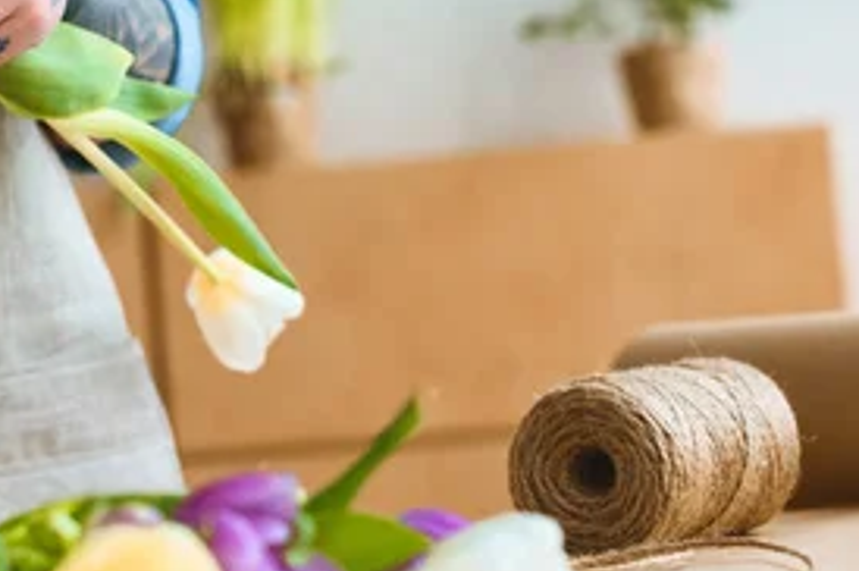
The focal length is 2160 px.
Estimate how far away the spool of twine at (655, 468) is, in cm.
89.4
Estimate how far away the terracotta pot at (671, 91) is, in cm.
281.1
